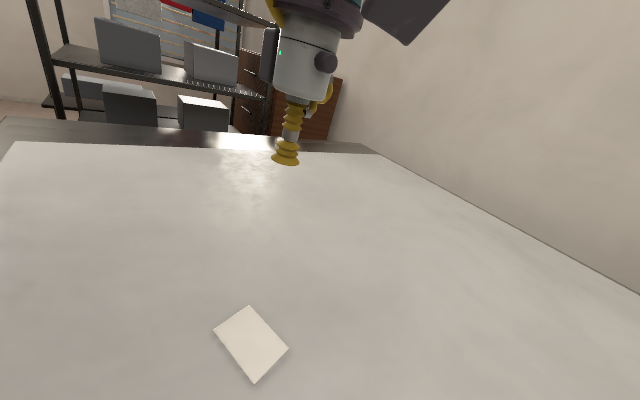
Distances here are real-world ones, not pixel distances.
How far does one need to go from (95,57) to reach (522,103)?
207.6cm

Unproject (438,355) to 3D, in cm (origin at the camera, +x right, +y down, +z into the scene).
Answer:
(19.0, 24.9, 37.1)

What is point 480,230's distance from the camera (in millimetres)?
846

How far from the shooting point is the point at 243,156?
0.855 meters

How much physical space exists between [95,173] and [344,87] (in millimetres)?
1737

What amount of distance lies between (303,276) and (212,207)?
0.278 metres

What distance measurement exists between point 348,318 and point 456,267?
14.72 inches

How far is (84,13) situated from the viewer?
242.2 cm

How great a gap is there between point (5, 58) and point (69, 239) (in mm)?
3629

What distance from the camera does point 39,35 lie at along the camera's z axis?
0.878 meters

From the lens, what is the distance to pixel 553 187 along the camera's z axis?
993mm

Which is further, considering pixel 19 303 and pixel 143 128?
pixel 143 128

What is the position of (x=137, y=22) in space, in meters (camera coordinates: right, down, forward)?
(-2.036, -1.981, 2.582)

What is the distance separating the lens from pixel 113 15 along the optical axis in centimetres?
245.8

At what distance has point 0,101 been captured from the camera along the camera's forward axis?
7.751 feet

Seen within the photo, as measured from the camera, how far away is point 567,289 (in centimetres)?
65.1

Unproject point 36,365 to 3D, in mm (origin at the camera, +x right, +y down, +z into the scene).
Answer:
(-295, 172, 240)

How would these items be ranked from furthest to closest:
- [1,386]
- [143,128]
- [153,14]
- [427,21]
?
[153,14] → [143,128] → [1,386] → [427,21]

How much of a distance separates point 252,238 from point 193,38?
3.542 meters

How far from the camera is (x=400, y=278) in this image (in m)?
0.506

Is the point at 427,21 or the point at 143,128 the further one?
the point at 143,128

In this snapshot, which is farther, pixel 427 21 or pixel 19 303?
pixel 19 303

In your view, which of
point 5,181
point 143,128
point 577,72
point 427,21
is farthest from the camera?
point 577,72
